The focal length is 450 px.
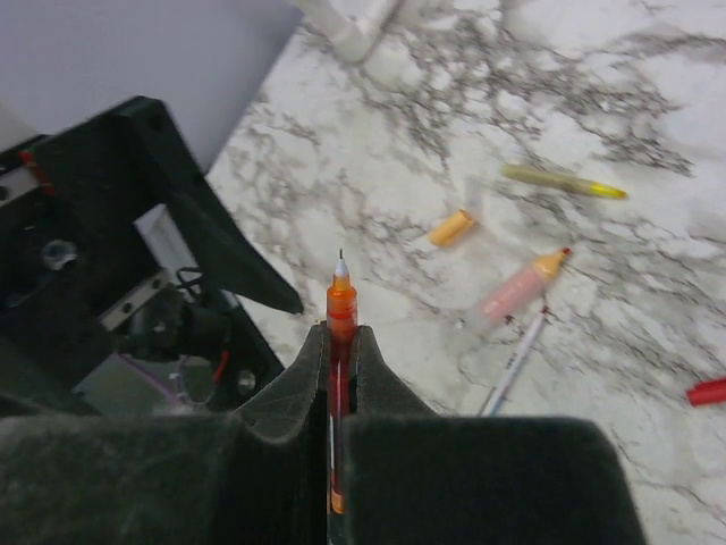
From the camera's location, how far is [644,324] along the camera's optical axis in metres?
0.320

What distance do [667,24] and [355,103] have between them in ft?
1.044

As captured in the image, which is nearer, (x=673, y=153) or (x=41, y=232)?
(x=41, y=232)

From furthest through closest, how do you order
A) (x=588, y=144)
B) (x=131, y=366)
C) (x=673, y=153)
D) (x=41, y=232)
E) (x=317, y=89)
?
(x=131, y=366) > (x=317, y=89) > (x=588, y=144) > (x=673, y=153) > (x=41, y=232)

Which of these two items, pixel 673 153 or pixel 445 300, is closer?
pixel 673 153

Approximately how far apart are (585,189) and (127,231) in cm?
33.1

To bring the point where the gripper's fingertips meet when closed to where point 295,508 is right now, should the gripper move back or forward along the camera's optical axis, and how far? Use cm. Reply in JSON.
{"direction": "back", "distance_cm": 9.0}

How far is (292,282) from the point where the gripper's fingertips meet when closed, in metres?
0.400

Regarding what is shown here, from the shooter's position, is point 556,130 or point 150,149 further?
point 556,130

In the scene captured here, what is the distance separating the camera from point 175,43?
2.017 ft

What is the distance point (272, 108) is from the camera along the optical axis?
2.098 feet

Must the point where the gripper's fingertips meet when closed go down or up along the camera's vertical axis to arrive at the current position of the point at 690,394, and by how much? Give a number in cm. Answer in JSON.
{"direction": "down", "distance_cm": 5.9}

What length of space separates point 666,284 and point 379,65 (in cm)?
39.4

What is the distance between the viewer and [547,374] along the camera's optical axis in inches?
13.83

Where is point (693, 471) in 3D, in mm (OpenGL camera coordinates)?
(214, -128, -287)

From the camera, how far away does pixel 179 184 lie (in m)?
0.211

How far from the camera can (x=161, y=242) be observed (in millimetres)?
658

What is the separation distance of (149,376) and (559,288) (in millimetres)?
585

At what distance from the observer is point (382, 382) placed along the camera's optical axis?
93 millimetres

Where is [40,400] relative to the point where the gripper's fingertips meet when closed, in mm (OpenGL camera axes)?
(-110, -25, -6)

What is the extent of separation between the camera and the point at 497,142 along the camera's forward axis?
42.0 cm

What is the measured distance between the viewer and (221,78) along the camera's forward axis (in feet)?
2.233

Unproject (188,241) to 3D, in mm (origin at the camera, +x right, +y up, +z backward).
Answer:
(-94, 18, -234)

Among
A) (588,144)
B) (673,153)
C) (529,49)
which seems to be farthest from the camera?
(529,49)

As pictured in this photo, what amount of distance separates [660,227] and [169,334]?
0.471m

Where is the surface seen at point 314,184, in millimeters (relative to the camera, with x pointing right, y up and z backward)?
(-64, 113, -553)

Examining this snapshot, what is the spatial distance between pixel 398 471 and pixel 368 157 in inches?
19.81
